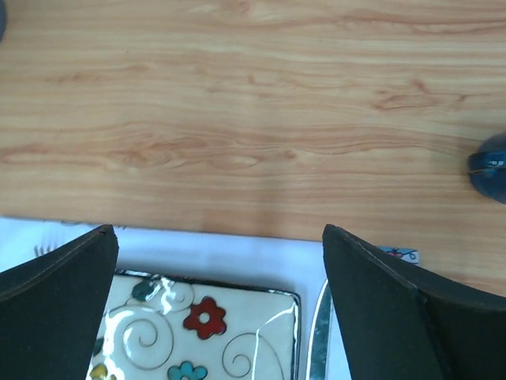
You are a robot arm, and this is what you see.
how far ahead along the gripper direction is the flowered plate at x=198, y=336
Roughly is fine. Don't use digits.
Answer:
two centimetres
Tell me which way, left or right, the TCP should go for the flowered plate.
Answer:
left
